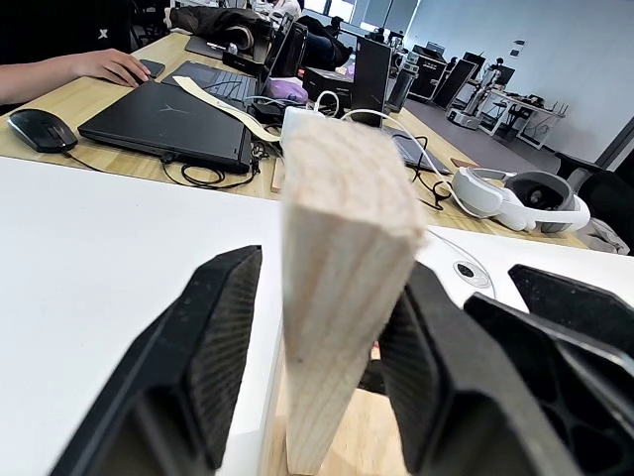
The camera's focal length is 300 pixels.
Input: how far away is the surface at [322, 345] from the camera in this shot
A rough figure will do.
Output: Estimated at 8cm.
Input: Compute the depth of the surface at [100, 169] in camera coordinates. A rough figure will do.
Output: Around 45cm.
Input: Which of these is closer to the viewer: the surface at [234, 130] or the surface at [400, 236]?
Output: Closer: the surface at [400, 236]
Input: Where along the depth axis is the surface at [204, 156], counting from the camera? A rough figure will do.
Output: The depth is 53cm.
